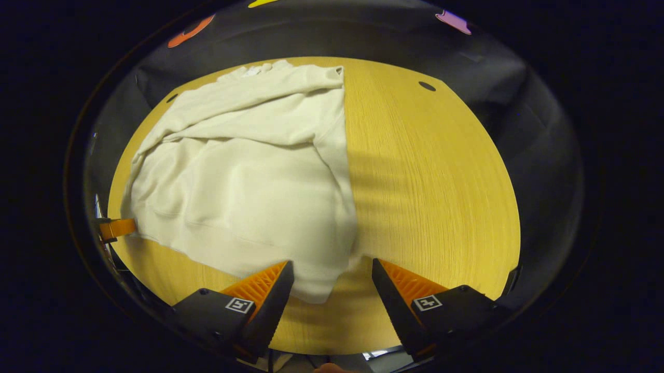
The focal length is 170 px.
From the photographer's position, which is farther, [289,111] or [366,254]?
[289,111]

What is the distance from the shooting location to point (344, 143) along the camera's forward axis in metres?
0.20

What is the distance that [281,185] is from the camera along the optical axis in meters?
0.17

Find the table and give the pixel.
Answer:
(430, 176)

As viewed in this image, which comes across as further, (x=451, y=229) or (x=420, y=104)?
(x=420, y=104)

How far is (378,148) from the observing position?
0.21m

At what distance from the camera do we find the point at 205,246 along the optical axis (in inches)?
5.42

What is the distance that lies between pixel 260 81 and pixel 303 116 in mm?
172

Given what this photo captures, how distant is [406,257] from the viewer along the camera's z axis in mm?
161

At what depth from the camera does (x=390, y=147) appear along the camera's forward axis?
0.22 metres

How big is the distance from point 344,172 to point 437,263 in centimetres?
17.7

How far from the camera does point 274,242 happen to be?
0.500 ft

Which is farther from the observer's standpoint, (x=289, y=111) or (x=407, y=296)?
(x=289, y=111)

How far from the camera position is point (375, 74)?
12.59 inches

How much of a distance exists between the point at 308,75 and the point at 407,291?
379 mm

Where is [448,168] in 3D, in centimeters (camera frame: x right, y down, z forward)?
(18.6, -4.2, 21.6)

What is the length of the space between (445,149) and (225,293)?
352 mm

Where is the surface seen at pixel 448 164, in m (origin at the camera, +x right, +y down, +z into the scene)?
(0.190, -0.050, 0.219)
